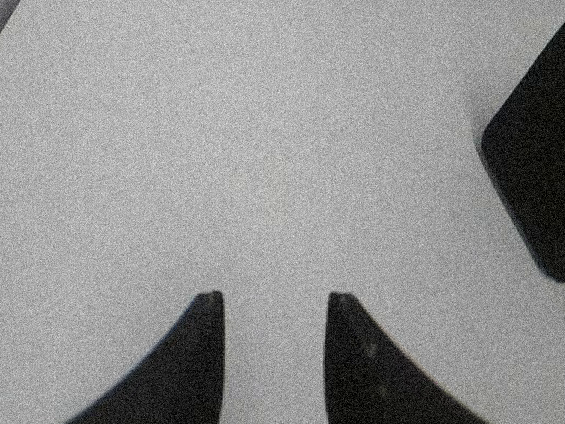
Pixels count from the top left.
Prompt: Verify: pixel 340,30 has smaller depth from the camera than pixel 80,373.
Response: No.

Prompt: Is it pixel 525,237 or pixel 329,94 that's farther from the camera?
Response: Pixel 329,94.

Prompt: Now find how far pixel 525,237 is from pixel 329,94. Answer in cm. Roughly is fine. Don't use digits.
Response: Twenty centimetres.

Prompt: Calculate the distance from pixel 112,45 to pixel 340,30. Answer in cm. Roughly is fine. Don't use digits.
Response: Twenty-three centimetres.

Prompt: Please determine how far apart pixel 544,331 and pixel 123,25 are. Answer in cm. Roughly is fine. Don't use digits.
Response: Forty-five centimetres.

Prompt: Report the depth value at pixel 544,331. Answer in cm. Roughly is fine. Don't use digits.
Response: Thirty-four centimetres.

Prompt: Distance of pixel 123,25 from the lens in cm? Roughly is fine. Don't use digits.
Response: Fifty-two centimetres.

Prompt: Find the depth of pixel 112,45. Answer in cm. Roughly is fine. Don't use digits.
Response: Fifty centimetres.

